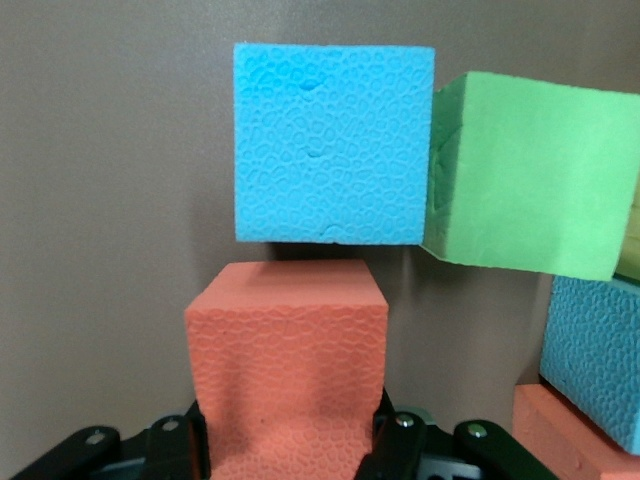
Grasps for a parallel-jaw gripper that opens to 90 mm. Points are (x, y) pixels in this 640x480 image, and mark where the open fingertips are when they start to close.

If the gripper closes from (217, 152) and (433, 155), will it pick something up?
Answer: Yes

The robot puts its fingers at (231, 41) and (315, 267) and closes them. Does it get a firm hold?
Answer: Yes

